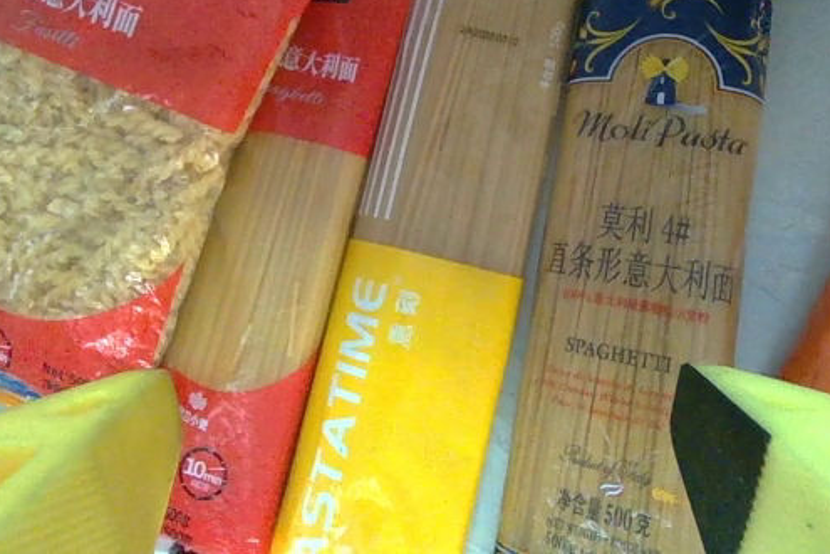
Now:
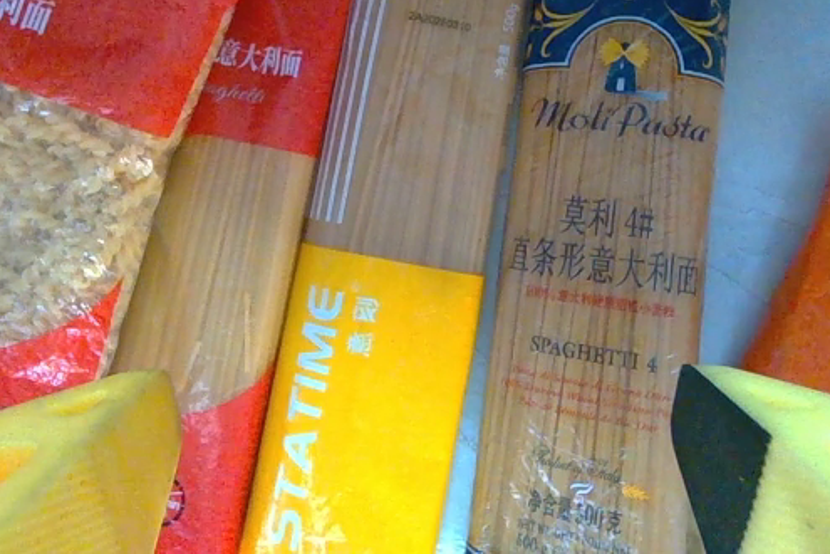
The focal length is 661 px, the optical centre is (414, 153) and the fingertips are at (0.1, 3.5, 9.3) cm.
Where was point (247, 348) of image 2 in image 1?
[293, 334]
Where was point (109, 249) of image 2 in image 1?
[174, 234]
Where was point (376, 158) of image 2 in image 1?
[424, 161]
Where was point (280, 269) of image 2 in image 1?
[329, 260]
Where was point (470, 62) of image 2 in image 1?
[516, 74]
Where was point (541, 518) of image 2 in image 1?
[570, 517]
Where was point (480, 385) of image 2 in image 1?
[515, 385]
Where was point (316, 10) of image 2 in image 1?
[374, 22]
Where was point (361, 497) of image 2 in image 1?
[393, 485]
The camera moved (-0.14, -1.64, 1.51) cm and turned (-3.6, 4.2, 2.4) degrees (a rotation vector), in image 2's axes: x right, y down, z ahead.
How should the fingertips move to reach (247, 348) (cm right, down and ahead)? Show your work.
Match in image 1: (293, 334)
Lens distortion: small
Corrected for the turn = (293, 334) rotated by (3.6, -4.2, -2.4) degrees = (251, 298)
Shift in y = 298 − 348 = -50 px
Pixels from centre = 298 − 153 = 145 px
Depth = (focal length × move down − pixels from centre × move ahead) / shift = (661 × (-1.64) − 145 × 1.51) / (-50) = (-1084.04 − 218.95) / (-50) = -1302.99 / (-50) = 26.1 cm
Right of the camera = (x − centre x) × depth / focal length = (247 − 414) × 26.1 / 661 = -6.6 cm
Down from the camera = (y − centre y) × depth / focal length = (348 − 153) × 26.1 / 661 = 7.7 cm
Offset = (right, down, depth) − fingertips = (-6.6, 7.7, 26.1) − (0.1, 3.5, 9.3) = (-6.7, 4.2, 16.8) cm
Would closing now pinch that exact spot? no
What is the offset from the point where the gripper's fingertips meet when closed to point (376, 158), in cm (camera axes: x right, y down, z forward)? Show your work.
Match in image 1: (424, 161)
Lens distortion: small
Corrected for the turn = (424, 161) rotated by (3.6, -4.2, -2.4) degrees = (375, 120)
Shift in y = 120 − 158 = -38 px
Pixels from centre = 120 − 153 = -33 px
Depth = (focal length × move down − pixels from centre × move ahead) / shift = (661 × (-1.64) − (-33) × 1.51) / (-38) = (-1084.04 − (-49.83)) / (-38) = -1034.21 / (-38) = 27.2 cm
Right of the camera = (x − centre x) × depth / focal length = (376 − 414) × 27.2 / 661 = -1.6 cm
Down from the camera = (y − centre y) × depth / focal length = (158 − 153) × 27.2 / 661 = 0.2 cm
Offset = (right, down, depth) − fingertips = (-1.6, 0.2, 27.2) − (0.1, 3.5, 9.3) = (-1.7, -3.3, 17.9) cm
Would closing now pinch that exact spot? no
